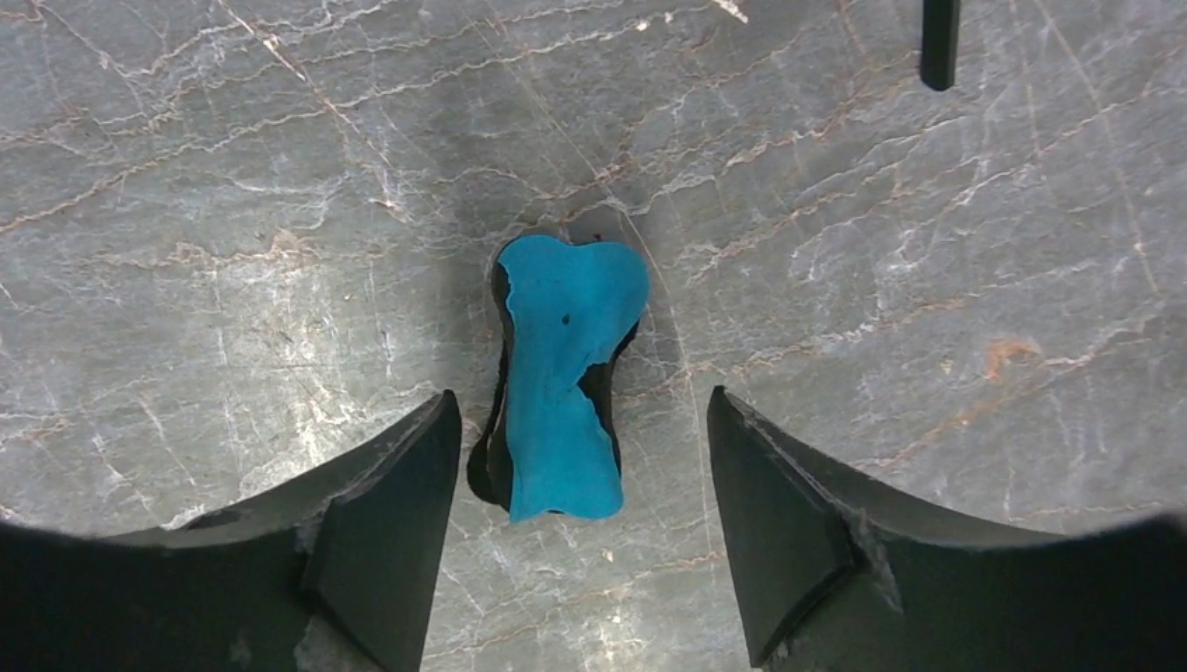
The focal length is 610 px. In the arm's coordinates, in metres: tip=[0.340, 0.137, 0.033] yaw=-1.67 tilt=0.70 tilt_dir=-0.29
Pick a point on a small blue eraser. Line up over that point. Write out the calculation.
Small blue eraser: at (560, 364)
Going straight down, the gripper lands at: (584, 406)
Error right in the image ≈ -0.006 m
Error up in the image ≈ 0.010 m
Image right, in the arm's axes = (cos(yaw), sin(yaw)) = (cos(-1.67), sin(-1.67)) = (-0.099, -0.995)
Image up, in the arm's axes = (-sin(yaw), cos(yaw)) = (0.995, -0.099)
Move = error right × image right + error up × image up = -0.006 × (-0.099, -0.995) + 0.010 × (0.995, -0.099) = (0.011, 0.005) m
Target = tip + move = (0.340, 0.137) + (0.011, 0.005) = (0.351, 0.142) m
Length of the move = √(0.011² + 0.005²) = 0.012 m
Lined up before moving (within 0.02 m)? 0.012 < 0.02, so yes
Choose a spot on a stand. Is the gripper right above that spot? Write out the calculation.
Stand: at (939, 42)
Going straight down, the gripper lands at: (584, 406)
Error right in the image ≈ 0.094 m
Error up in the image ≈ 0.091 m
Image right, in the arm's axes = (cos(yaw), sin(yaw)) = (cos(-1.67), sin(-1.67)) = (-0.099, -0.995)
Image up, in the arm's axes = (-sin(yaw), cos(yaw)) = (0.995, -0.099)
Move = error right × image right + error up × image up = 0.094 × (-0.099, -0.995) + 0.091 × (0.995, -0.099) = (0.081, -0.103) m
Target = tip + move = (0.340, 0.137) + (0.081, -0.103) = (0.421, 0.034) m
Length of the move = √(0.081² + (-0.103)²) = 0.131 m
Lined up (within 0.02 m)? 0.131 ≥ 0.02, so no
